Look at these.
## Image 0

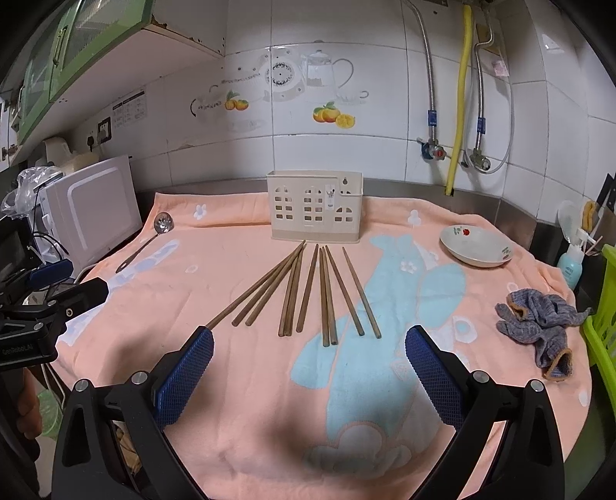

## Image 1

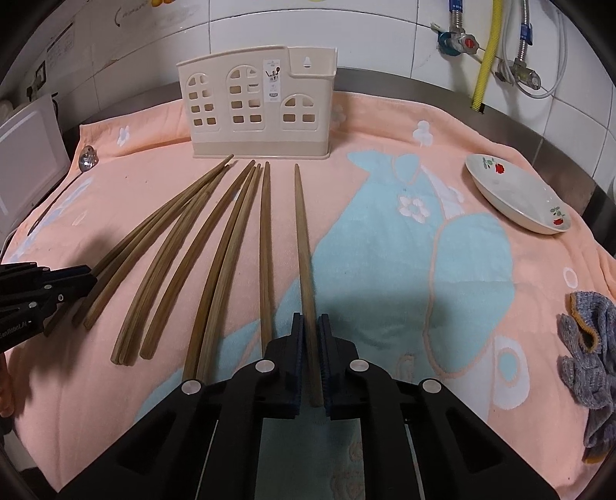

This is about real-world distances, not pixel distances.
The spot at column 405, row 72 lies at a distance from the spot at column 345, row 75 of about 102 millimetres.
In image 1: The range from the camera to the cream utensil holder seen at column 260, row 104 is 220 millimetres.
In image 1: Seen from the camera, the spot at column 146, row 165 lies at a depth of 280 millimetres.
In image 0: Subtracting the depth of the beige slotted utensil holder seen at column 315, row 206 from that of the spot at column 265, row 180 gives 90 millimetres.
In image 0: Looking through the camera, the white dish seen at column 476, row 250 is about 439 millimetres away.
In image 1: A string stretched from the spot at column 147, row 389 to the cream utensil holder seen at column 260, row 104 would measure 279 millimetres.
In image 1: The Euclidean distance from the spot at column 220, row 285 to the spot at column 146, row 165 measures 287 millimetres.
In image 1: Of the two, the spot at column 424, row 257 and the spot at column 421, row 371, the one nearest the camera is the spot at column 421, row 371.
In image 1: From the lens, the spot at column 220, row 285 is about 141 millimetres away.
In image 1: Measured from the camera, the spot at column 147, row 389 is 95 millimetres away.
